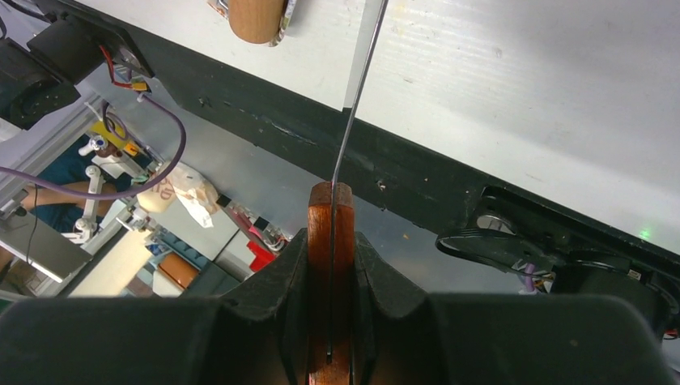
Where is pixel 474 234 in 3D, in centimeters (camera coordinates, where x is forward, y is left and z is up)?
(29.9, -11.5, -3.6)

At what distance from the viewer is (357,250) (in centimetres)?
11.4

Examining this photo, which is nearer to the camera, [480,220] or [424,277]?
[480,220]

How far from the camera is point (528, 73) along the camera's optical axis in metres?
0.164

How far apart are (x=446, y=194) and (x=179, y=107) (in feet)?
1.322

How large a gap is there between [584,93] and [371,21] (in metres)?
0.110

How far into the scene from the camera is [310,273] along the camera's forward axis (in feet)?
0.369

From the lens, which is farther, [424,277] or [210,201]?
[210,201]

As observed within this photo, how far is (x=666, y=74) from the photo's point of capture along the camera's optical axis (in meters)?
0.133

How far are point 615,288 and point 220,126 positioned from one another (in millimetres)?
437

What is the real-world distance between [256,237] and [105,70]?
1.791 ft

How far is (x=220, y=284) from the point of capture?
8.026ft

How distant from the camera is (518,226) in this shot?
263 millimetres

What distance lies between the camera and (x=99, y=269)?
10.222 feet

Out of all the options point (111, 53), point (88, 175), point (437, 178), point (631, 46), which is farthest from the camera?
point (88, 175)

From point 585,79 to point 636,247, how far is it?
0.410 ft

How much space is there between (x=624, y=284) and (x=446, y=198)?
129 mm

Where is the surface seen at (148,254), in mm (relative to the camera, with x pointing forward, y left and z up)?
(3188, 1753, -571)

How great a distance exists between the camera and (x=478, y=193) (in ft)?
0.867

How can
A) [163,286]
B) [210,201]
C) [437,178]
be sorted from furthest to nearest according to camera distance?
[163,286] > [210,201] > [437,178]

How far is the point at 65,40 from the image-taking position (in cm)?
41.3

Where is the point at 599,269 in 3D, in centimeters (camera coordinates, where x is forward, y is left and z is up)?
(21.6, -16.0, -4.8)

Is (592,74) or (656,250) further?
(656,250)
